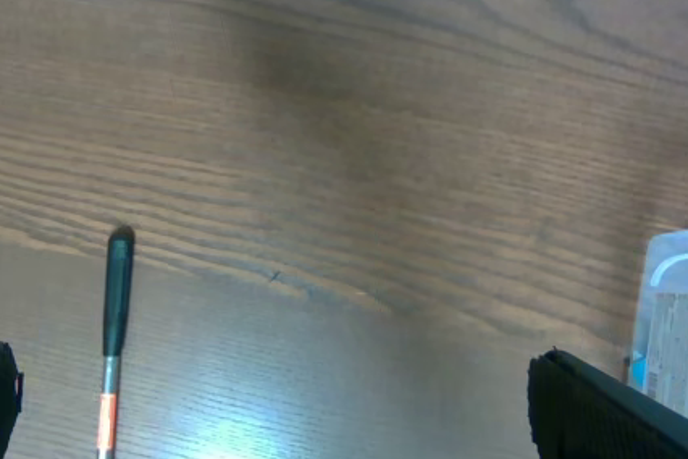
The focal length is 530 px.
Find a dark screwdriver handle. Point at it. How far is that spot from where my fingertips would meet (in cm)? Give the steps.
Where the fingertips would meet: pixel (270, 375), depth ≈ 9.5 cm
Dark screwdriver handle: pixel (121, 238), depth ≈ 36.8 cm
Ahead = object depth − fingertip depth = 36.8 − 9.5 = 27.3 cm
Right of the fingertips ≈ -10.7 cm
Down from the fingertips ≈ 0.0 cm
Distance = √(ahead² + right² + down²) = √(27.3² + (-10.7)² + 0.0²) = 29.3 cm
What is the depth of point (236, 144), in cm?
38.5
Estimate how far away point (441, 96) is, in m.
0.39
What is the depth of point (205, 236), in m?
0.38
